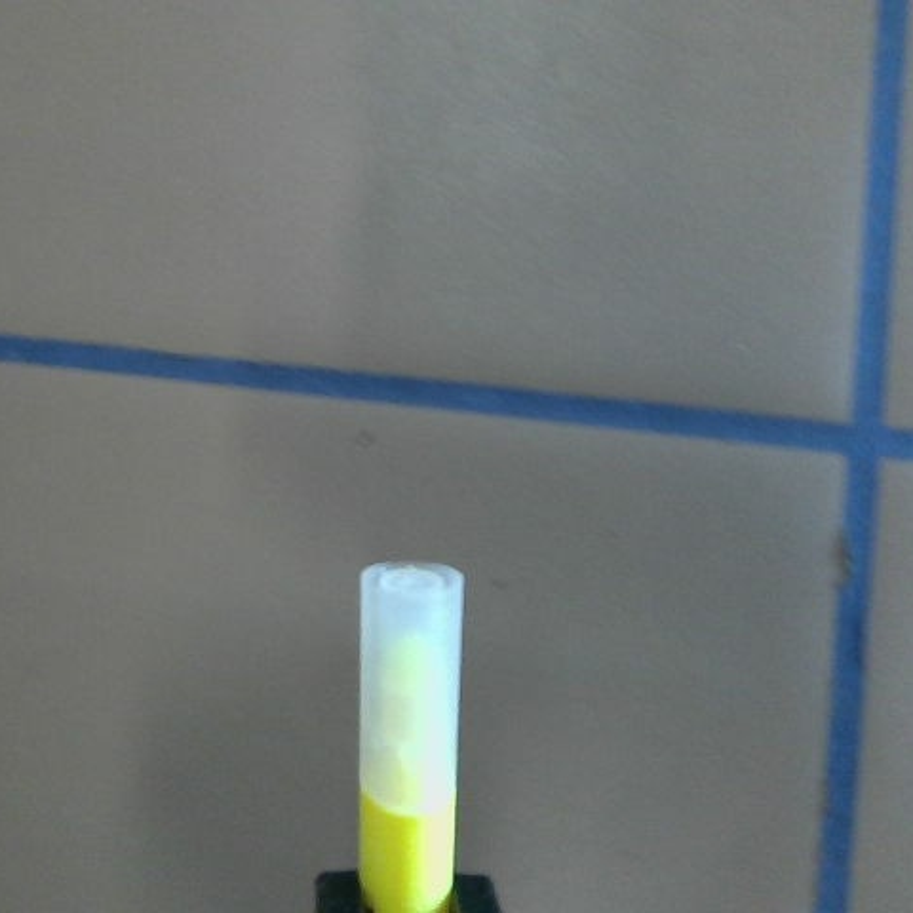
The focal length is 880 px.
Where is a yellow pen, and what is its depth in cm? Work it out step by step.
Location: (411, 603)
Edge pixels: (359, 737), (454, 738)
Size in the image = √((454 − 359)² + (738 − 737)²) = 95 px
Physical size ≈ 1.5 cm
Distance = focal length × physical size ÷ size in the image = 880 × 1.5 ÷ 95 = 13.9 cm
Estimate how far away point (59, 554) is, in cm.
31.0
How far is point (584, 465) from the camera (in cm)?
28.9
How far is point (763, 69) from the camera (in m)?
0.29
